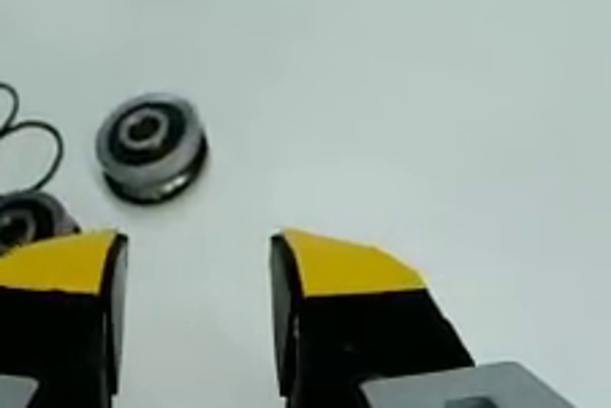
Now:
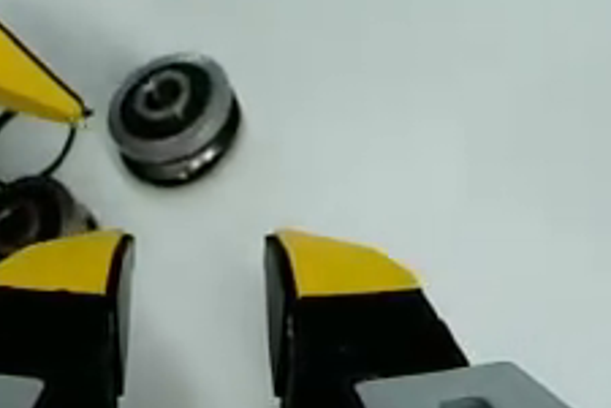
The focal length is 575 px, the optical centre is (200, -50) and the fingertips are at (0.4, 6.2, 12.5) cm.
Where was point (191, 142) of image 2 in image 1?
[167, 169]
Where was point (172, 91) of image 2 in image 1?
[151, 125]
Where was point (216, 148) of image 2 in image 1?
[188, 175]
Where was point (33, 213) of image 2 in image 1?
[30, 220]
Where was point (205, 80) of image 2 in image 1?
[179, 117]
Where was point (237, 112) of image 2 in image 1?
[205, 147]
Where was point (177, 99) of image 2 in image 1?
[156, 132]
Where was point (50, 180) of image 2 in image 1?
[41, 194]
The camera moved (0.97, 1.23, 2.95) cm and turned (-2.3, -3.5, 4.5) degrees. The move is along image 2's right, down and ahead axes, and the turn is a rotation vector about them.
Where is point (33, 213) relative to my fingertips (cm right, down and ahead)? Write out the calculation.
In image 1: (30, 220)
Lens distortion: large, but it mostly cancels out here
Corrected for the turn = (30, 220) rotated by (2.3, 3.5, -4.5) degrees = (90, 199)
Disparity in x = 90 − 33 = 57 px
Pixels from centre = 90 − 200 = -110 px
Depth = (focal length × move right − pixels from centre × move ahead) ÷ disparity = (575 × 0.97 − (-110) × 2.95) ÷ 57 = (557.75 − (-324.5)) ÷ 57 = 882.25 ÷ 57 = 15.5 cm
Right of the camera ≈ -5.0 cm
Down from the camera ≈ 7.9 cm
Offset = (right, down, depth) − fingertips = (-5.0, 7.9, 15.5) − (0.4, 6.2, 12.5) = (-5.4, 1.7, 3.0) cm
Between the fingers? no
